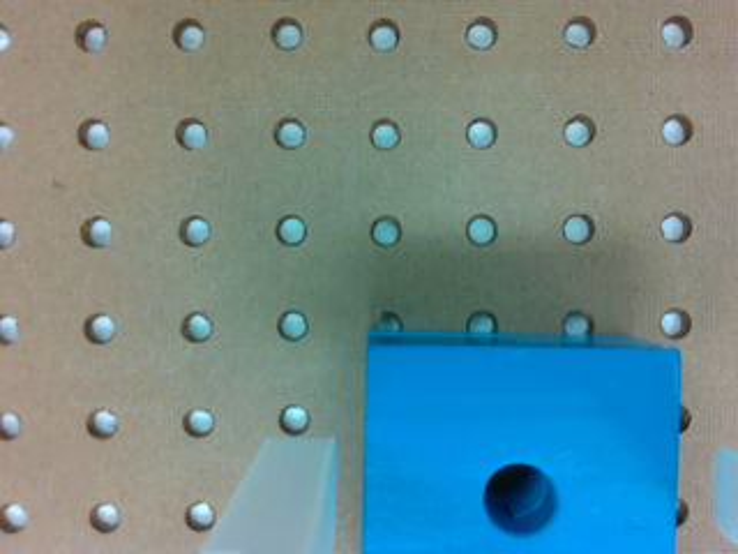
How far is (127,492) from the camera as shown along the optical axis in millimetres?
184

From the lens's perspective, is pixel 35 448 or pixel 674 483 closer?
pixel 674 483

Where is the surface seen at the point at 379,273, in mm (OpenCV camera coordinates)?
(2, 0, 183)

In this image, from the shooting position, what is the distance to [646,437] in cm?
15.3

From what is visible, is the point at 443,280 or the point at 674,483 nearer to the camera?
the point at 674,483

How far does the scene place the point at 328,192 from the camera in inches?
7.17

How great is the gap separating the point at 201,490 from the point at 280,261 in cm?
6.3

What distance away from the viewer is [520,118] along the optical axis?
18.2 centimetres

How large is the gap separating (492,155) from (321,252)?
0.166 ft

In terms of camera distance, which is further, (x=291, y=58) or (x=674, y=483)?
(x=291, y=58)

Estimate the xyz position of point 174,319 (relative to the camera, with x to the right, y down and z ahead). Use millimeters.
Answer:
(-51, 12, 183)

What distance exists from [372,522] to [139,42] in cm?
13.0

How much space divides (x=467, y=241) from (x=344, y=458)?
0.065 metres

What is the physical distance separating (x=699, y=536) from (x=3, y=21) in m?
0.223

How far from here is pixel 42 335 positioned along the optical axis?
7.20 inches

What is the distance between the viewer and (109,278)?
0.182 m

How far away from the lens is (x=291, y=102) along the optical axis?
18.1 cm

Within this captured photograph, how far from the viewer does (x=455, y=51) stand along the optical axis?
7.14 inches

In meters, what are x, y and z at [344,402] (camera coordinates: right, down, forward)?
(-0.007, 0.033, 0.184)

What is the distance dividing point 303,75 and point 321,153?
2.0cm

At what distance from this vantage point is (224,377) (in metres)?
0.184
